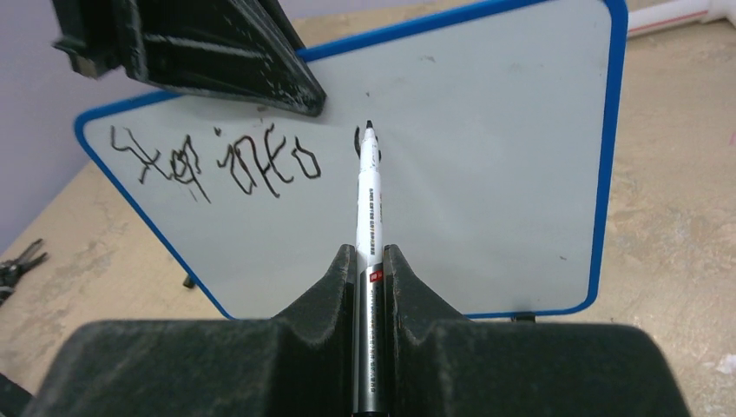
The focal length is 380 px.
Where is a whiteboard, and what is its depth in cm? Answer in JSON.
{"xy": [482, 82], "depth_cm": 17.0}
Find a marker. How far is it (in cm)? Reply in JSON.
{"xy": [369, 314], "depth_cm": 10.9}
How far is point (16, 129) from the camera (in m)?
0.58
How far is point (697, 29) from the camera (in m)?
0.41
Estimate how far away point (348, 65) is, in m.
0.17
